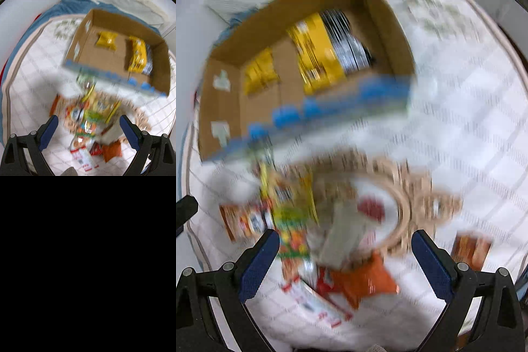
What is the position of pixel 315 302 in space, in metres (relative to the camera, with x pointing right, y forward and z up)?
(-0.061, 0.219, -0.215)

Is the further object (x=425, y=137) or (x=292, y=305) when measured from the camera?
(x=292, y=305)

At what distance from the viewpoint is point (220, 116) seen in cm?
24.5

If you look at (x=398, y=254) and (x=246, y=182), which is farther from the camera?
(x=246, y=182)

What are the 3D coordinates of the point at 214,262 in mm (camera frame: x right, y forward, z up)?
(-309, 240, -194)

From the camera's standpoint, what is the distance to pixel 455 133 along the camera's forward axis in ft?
0.523

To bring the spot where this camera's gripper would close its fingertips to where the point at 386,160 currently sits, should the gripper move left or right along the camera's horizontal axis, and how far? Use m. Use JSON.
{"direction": "right", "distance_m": 0.045}

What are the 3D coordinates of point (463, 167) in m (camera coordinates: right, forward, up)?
(0.126, 0.159, 0.010)

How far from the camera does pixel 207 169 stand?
0.855ft

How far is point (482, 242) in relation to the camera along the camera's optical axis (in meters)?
0.153

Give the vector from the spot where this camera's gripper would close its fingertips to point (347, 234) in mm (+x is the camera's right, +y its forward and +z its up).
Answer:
(-1, 91, -38)

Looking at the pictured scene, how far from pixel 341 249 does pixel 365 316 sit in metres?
0.135

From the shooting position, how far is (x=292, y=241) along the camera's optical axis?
237 millimetres

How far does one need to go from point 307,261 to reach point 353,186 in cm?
13.9

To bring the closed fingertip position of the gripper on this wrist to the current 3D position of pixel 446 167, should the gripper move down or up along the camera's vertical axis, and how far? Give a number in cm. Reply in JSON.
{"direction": "up", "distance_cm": 5.1}

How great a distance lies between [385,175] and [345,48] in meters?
0.190

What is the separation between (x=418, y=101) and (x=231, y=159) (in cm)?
33.3

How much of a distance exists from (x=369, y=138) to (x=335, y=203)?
0.316 feet

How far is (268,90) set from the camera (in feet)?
0.782

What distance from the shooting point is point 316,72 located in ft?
0.684

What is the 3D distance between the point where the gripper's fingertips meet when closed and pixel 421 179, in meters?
0.108

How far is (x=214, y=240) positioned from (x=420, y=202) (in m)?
0.386

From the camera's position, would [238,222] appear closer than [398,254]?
No

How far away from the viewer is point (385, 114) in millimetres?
190

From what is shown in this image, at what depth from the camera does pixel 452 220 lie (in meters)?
0.169
